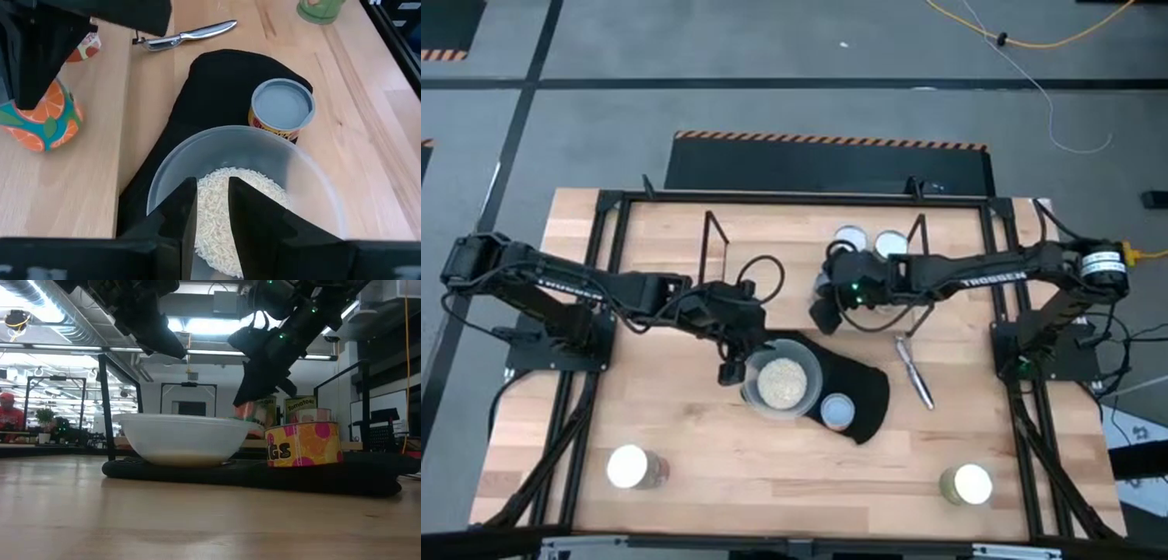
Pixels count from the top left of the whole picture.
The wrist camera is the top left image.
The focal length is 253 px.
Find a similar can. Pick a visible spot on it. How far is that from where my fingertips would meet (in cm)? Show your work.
Where the fingertips would meet: at (210, 186), depth ≈ 11.0 cm
Similar can: at (281, 108), depth ≈ 26.8 cm
Ahead = object depth - fingertip depth = 26.8 - 11.0 = 15.8 cm
Right of the fingertips ≈ 9.0 cm
Down from the fingertips ≈ -5.5 cm
Total distance = √(ahead² + right² + down²) = √(15.8² + 9.0² + (-5.5)²) = 19.0 cm
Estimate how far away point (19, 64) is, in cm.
15.9
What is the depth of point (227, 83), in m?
0.313
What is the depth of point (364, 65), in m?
0.369
